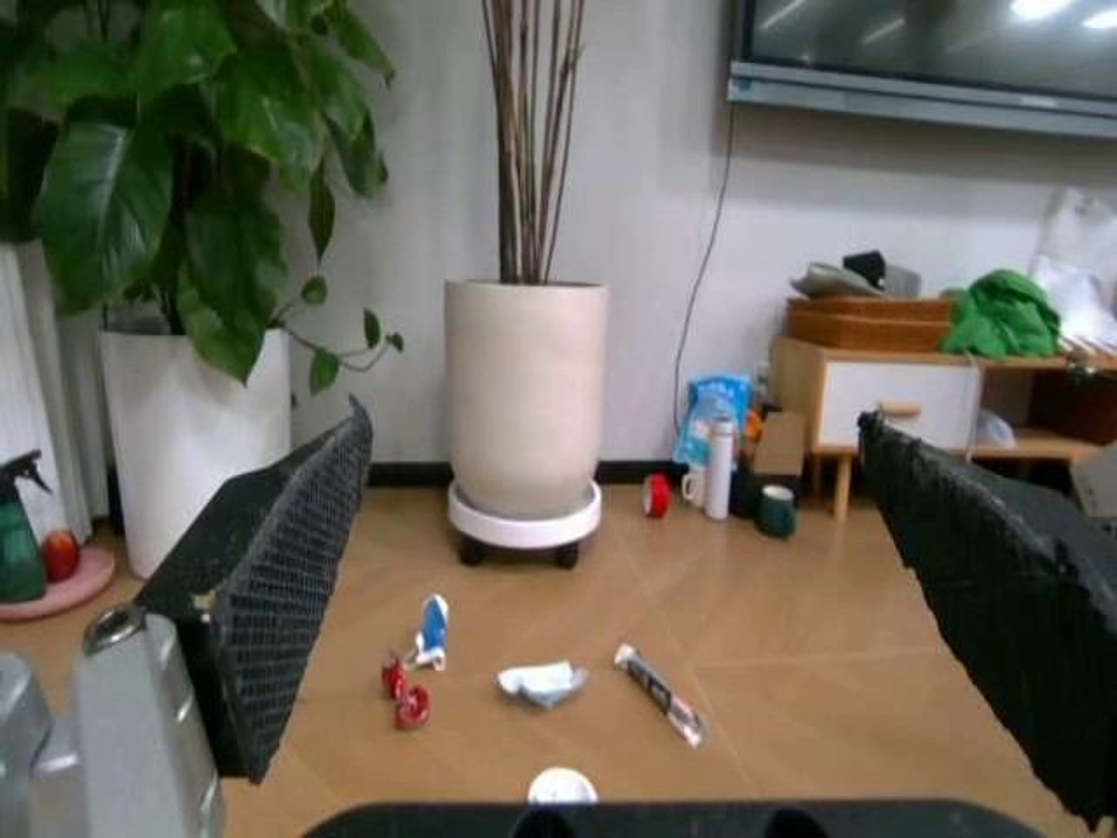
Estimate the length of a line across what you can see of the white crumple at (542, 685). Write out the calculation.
Physical size ≈ 14.1 cm
Endpoints: (501, 691), (584, 680)
Size in the image = √((584 − 501)² + (691 − 680)²) = 84 px
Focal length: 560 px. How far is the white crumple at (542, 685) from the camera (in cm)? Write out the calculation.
Depth = focal length × physical size / size in the image = 560 × 14.1 / 84 = 94.0 cm
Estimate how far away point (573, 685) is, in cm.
94.0
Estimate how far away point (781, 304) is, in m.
1.85
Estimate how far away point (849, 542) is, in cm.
154.6
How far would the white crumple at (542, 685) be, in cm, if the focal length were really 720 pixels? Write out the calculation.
Depth = focal length × physical size / size in the image = 720 × 14.1 / 84 = 120.9 cm
